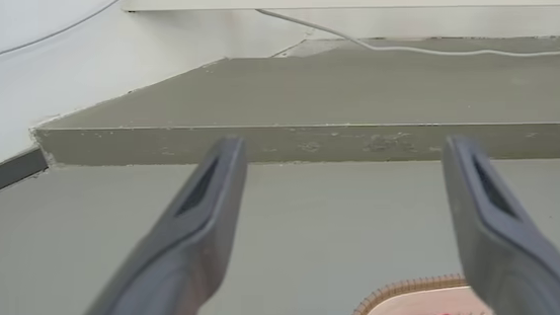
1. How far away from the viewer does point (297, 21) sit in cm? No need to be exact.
Point (297, 21) appears at a camera distance of 93 centimeters.
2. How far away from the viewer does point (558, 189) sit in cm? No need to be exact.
Point (558, 189) appears at a camera distance of 73 centimeters.
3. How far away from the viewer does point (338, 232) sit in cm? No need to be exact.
Point (338, 232) appears at a camera distance of 71 centimeters.
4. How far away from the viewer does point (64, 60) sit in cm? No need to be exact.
Point (64, 60) appears at a camera distance of 82 centimeters.
